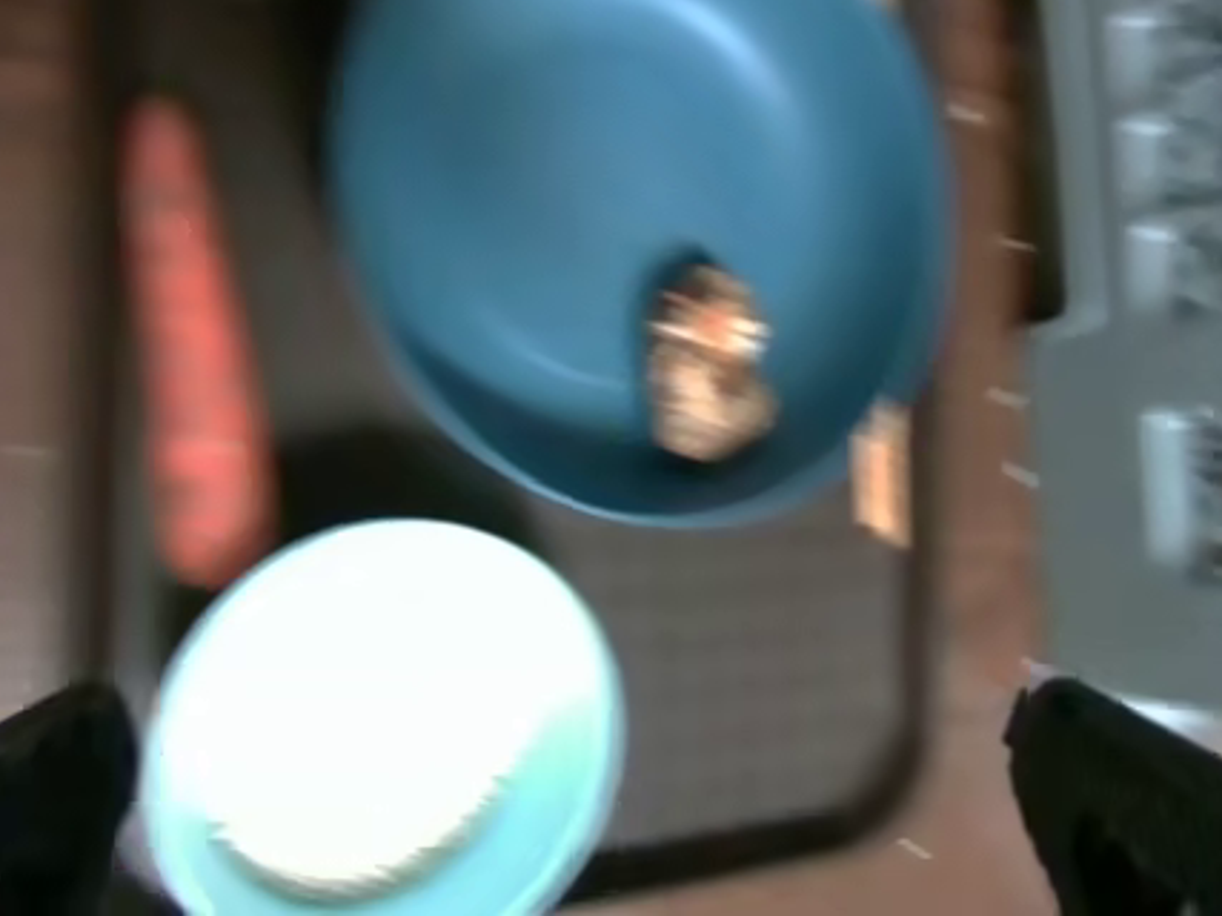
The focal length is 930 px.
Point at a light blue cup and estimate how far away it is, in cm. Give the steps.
Pixel: (510, 868)
Edges: (155, 718), (622, 718)
Size in the image = 622 - 155 = 467 px
Real size ~ 12.2 cm
Distance = focal length * real size / size in the image = 930 * 12.2 / 467 = 24.3 cm
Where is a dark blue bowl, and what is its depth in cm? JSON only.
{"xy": [633, 95], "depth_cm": 32.3}
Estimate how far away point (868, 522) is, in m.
0.360
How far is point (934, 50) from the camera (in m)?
0.382
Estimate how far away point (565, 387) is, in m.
0.312
